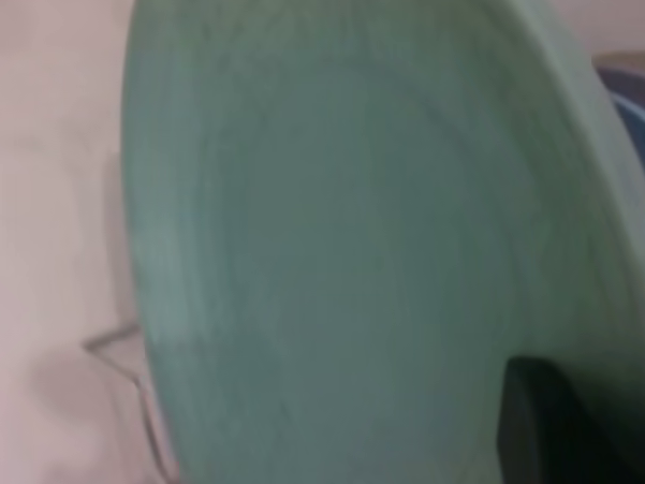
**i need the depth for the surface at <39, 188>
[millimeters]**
It's 334 mm away.

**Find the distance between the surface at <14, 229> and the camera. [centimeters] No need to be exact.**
33 cm.

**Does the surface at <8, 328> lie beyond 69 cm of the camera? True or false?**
false

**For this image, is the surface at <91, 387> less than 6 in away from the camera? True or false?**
false

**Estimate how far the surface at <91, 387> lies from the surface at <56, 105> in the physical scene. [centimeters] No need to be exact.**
Best guess: 15 cm.

